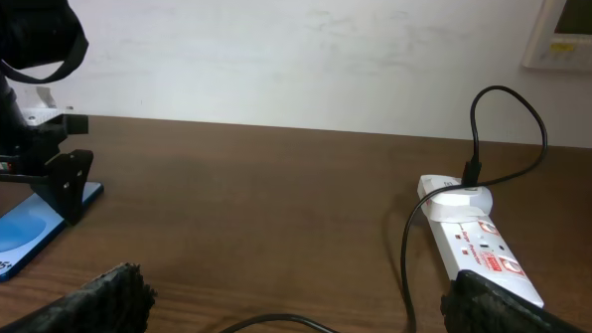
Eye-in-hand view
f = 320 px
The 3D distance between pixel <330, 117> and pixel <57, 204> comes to forty-four centimetres.
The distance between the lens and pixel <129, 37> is fifty-seven centimetres.
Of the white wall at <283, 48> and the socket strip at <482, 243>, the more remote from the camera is the white wall.
